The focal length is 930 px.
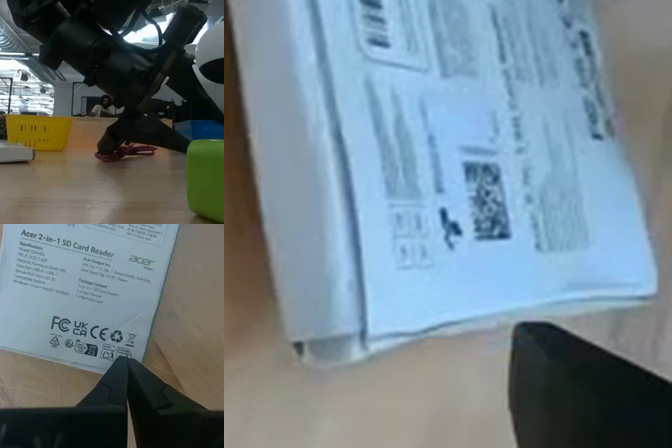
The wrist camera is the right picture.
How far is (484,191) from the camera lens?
160 mm

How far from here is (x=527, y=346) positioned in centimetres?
10.4

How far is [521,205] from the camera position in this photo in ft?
0.562

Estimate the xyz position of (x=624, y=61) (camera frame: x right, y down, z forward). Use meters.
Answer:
(0.047, -0.046, 0.277)

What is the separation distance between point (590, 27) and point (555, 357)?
0.482 ft

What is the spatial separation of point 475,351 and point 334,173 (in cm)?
7.6

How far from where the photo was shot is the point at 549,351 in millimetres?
99

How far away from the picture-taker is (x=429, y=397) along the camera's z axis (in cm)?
17.7

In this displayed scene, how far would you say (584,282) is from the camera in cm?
18.8

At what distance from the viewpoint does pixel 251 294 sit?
0.465 feet

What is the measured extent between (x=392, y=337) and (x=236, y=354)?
26 mm

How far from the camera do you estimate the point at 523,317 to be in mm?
169

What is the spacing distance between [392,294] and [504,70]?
65 millimetres

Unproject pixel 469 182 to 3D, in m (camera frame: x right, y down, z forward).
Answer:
(0.003, -0.007, 0.156)

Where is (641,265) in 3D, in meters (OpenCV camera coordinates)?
(0.040, 0.009, 0.217)

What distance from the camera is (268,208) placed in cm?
12.8

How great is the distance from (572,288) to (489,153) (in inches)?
1.36

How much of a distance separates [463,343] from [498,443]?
0.073 ft
